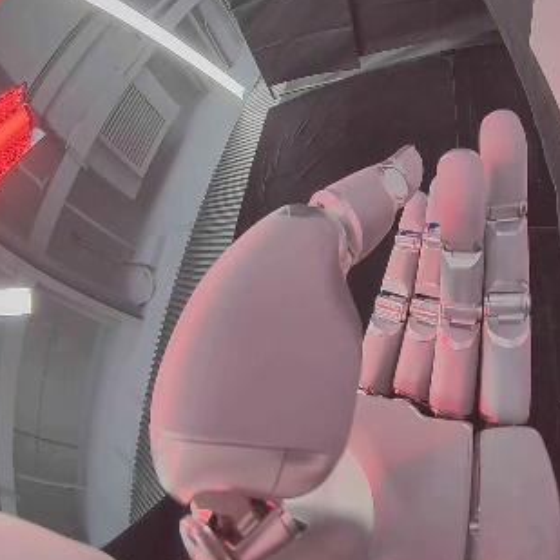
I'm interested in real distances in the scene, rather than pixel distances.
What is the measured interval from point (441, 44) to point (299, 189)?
972 mm

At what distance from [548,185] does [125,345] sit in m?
2.28

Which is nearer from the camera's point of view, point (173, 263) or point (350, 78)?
point (350, 78)

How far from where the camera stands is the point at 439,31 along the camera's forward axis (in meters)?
0.79

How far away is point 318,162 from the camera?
1067mm

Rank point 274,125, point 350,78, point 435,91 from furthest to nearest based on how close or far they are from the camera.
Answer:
point 274,125 > point 350,78 > point 435,91

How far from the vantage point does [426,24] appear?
31.31 inches

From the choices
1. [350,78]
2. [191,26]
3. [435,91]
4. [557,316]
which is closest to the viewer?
[557,316]

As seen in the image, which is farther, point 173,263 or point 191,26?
point 191,26

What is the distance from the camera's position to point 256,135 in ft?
5.00

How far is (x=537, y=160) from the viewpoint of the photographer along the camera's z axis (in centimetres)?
48.2

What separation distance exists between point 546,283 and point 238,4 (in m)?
1.69

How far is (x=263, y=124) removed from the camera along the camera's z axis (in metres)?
1.48

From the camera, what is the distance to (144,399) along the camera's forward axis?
137.2 centimetres

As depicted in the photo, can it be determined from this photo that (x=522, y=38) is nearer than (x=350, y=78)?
Yes

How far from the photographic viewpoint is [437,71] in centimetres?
81.0

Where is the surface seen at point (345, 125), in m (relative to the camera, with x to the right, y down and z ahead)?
(0.288, -0.584, 1.040)

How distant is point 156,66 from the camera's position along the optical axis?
174.6cm

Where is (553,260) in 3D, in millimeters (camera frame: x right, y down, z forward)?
(781, -26, 416)

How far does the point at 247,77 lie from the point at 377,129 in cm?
144.3

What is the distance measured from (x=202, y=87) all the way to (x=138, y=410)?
2.25 meters

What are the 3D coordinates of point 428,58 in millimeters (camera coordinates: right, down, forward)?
(689, -886, 861)

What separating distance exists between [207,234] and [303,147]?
0.70 meters
